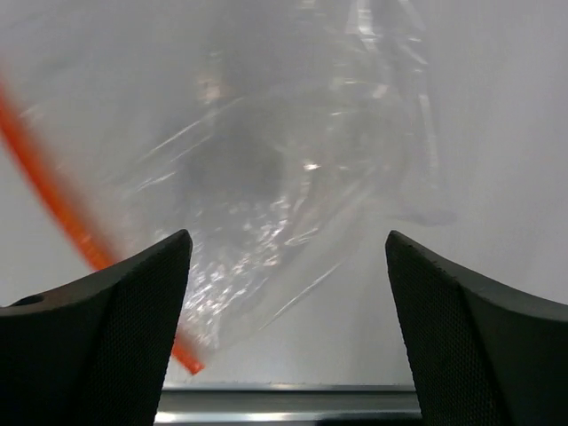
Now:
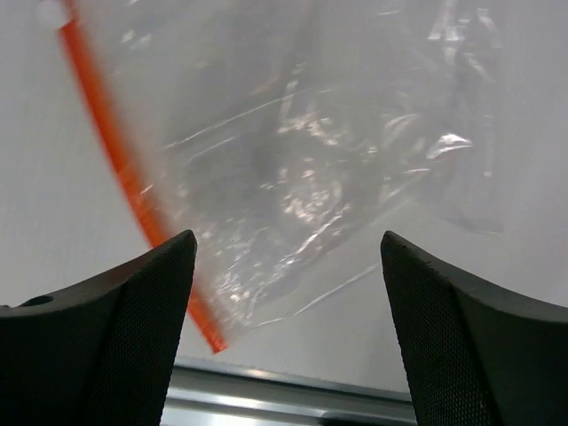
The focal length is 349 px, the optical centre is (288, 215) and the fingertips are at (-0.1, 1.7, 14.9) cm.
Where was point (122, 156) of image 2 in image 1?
[58, 198]
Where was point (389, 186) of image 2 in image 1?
[345, 188]
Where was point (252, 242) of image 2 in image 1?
[214, 261]
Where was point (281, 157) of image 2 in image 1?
[231, 171]
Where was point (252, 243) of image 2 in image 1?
[215, 262]
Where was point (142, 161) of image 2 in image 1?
[79, 199]
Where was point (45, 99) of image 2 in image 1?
out of view
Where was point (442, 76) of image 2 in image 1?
[374, 72]
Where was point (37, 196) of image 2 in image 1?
out of view
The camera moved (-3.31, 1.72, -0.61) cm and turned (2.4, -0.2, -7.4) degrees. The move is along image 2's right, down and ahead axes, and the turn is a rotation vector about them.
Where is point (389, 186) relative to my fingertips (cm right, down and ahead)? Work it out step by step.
Match in image 1: (345, 188)
Lens distortion: small
Without the rotation = (345, 188) rotated by (-2.4, 0.2, 7.4) degrees = (348, 210)
Parallax in x = 348 − 389 = -41 px
Pixels from centre = 348 − 288 = 60 px
Depth = (focal length × move right − pixels from centre × move ahead) / parallax = (349 × (-3.31) − 60 × (-0.61)) / (-41) = (-1155.19 − (-36.6)) / (-41) = -1118.59 / (-41) = 27.3 cm
Right of the camera = (x − centre x) × depth / focal length = (389 − 288) × 27.3 / 349 = 7.9 cm
Down from the camera = (y − centre y) × depth / focal length = (186 − 215) × 27.3 / 349 = -2.3 cm
Offset = (right, down, depth) − fingertips = (7.9, -2.3, 27.3) − (-0.1, 1.7, 14.9) = (8.0, -4.0, 12.4) cm
Would closing now pinch that exact spot? no
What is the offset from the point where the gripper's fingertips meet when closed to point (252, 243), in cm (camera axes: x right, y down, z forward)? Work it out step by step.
Match in image 1: (215, 262)
Lens distortion: small
Without the rotation = (215, 262) rotated by (-2.4, 0.2, 7.4) degrees = (209, 267)
Parallax in x = 209 − 252 = -43 px
Pixels from centre = 209 − 288 = -79 px
Depth = (focal length × move right − pixels from centre × move ahead) / parallax = (349 × (-3.31) − (-79) × (-0.61)) / (-43) = (-1155.19 − 48.19) / (-43) = -1203.38 / (-43) = 28.0 cm
Right of the camera = (x − centre x) × depth / focal length = (252 − 288) × 28.0 / 349 = -2.9 cm
Down from the camera = (y − centre y) × depth / focal length = (243 − 215) × 28.0 / 349 = 2.2 cm
Offset = (right, down, depth) − fingertips = (-2.9, 2.2, 28.0) − (-0.1, 1.7, 14.9) = (-2.8, 0.5, 13.1) cm
Would closing now pinch that exact spot? no
